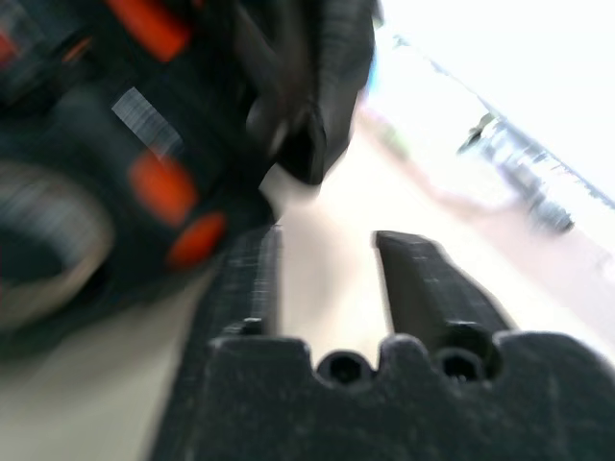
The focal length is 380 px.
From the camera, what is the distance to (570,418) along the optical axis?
0.051 m

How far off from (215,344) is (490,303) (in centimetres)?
5.2

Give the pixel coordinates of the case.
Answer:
(144, 143)

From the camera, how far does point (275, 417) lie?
51 millimetres

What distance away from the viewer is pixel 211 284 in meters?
0.077

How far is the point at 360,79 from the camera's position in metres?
0.139

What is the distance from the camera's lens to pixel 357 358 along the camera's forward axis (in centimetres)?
6.8

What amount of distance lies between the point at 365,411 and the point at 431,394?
1.0cm

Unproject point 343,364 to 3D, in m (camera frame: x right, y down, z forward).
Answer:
(0.007, 0.024, 0.068)

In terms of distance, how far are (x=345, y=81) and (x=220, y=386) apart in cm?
11.1

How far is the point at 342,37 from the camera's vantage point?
12.3cm

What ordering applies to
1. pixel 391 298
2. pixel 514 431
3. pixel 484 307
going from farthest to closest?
pixel 391 298 → pixel 484 307 → pixel 514 431

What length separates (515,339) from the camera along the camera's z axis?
6.5 centimetres

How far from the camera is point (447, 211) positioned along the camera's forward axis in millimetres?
353

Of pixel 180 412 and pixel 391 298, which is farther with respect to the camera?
pixel 391 298

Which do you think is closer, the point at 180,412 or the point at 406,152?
the point at 180,412

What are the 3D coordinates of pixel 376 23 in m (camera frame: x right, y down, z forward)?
(0.026, -0.076, 0.140)
